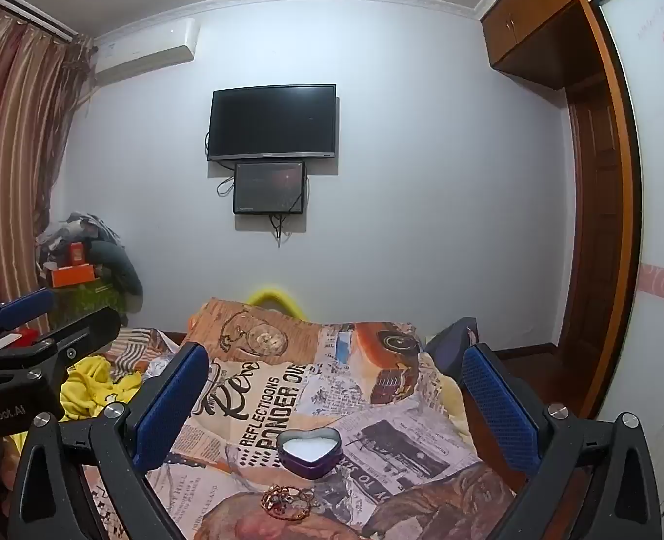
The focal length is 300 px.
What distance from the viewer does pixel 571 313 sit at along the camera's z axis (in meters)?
1.654

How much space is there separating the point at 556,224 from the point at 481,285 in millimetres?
777

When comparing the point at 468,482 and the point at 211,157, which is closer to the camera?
the point at 468,482

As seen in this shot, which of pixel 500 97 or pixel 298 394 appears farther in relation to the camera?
pixel 500 97

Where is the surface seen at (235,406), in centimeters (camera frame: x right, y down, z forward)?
(-18.9, 27.0, 53.0)

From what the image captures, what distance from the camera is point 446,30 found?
1455 millimetres

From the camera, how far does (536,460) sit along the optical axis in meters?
0.057

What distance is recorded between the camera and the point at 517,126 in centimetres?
157.8

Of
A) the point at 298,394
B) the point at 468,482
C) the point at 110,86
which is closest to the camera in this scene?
the point at 468,482

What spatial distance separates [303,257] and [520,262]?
4.683 ft

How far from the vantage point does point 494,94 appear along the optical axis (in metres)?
1.540

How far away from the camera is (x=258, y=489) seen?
0.326 m

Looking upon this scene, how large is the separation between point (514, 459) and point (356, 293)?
66.04 inches

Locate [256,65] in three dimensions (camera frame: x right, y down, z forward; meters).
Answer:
(-0.461, -1.246, 1.494)

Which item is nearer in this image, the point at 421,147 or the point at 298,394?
the point at 298,394

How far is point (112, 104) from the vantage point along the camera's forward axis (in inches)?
58.37

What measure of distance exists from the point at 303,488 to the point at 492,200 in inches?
72.49

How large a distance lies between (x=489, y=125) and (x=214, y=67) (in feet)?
5.869

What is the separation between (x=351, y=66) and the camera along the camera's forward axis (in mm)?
1511

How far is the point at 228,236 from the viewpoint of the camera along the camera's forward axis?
5.490 feet

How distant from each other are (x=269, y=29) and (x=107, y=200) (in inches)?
61.85

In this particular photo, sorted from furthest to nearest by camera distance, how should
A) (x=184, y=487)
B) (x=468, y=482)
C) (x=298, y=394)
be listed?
(x=298, y=394) > (x=468, y=482) > (x=184, y=487)

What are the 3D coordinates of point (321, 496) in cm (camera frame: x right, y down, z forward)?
(-1.4, 30.6, 32.3)
